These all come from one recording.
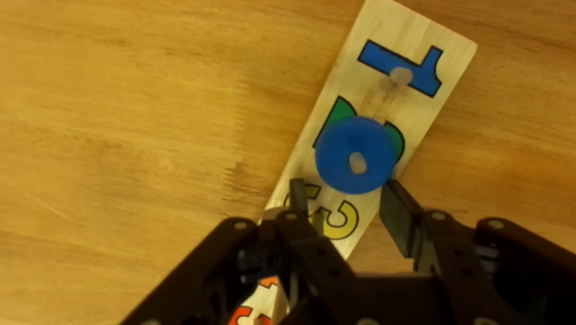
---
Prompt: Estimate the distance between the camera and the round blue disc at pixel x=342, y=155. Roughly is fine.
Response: 0.16 m

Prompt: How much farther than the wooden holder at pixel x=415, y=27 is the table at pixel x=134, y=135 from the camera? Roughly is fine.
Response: 0.03 m

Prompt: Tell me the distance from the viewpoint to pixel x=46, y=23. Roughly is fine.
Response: 0.17 m

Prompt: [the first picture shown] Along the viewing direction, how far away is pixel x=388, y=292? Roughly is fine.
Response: 0.09 m

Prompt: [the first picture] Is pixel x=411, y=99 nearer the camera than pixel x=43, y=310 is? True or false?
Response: true

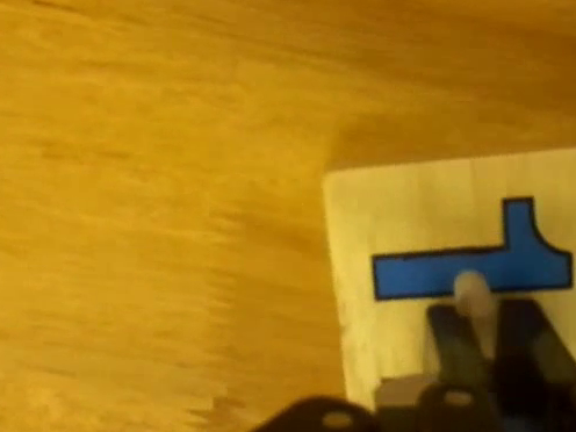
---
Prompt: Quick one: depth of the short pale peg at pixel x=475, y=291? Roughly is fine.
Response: 0.17 m

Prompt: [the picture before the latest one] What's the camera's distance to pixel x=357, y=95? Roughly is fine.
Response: 0.16 m

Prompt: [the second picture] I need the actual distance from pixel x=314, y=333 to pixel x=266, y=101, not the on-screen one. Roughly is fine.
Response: 0.05 m

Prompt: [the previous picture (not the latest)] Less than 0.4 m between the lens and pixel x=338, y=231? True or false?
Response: true

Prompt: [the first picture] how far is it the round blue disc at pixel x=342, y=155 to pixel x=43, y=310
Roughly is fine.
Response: 0.24 m

